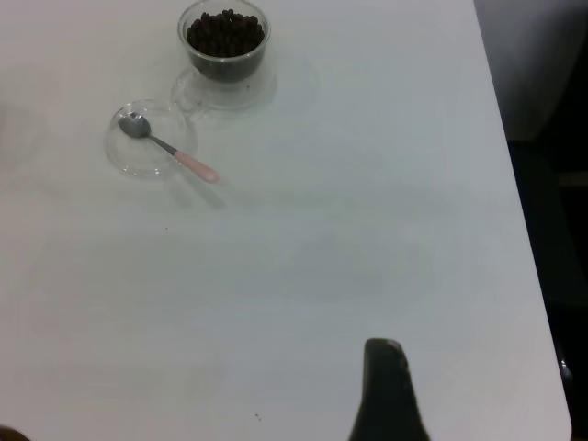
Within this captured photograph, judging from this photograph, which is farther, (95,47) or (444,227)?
(95,47)

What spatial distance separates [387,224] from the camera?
1.714 feet

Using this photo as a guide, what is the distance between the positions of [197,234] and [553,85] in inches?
27.94

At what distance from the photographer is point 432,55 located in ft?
2.058

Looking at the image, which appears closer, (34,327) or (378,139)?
(34,327)

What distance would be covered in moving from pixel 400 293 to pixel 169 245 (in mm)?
208

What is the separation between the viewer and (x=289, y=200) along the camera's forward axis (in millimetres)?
529

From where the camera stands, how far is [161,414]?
0.431 m

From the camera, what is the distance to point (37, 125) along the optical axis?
1.813ft

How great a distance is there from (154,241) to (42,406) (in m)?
0.158

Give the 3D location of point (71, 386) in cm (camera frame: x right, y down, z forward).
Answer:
(-16.9, 12.4, 43.8)

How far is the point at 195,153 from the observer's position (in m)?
0.549

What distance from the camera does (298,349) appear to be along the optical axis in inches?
18.17

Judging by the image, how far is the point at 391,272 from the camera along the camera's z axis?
1.638 ft

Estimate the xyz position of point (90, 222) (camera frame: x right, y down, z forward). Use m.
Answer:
(-0.179, -0.003, 0.506)

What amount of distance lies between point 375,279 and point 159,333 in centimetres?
19.1

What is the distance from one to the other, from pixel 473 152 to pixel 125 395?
0.396 m

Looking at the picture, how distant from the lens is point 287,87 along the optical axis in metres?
0.595

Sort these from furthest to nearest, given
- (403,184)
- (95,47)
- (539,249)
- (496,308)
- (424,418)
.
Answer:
(539,249) → (95,47) → (403,184) → (496,308) → (424,418)

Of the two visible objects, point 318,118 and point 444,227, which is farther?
point 318,118

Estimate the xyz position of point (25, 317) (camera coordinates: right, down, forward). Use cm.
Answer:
(-21.6, 7.5, 46.2)

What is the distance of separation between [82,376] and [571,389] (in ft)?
2.082

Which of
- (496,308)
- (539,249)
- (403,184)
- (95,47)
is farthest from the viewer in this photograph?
(539,249)
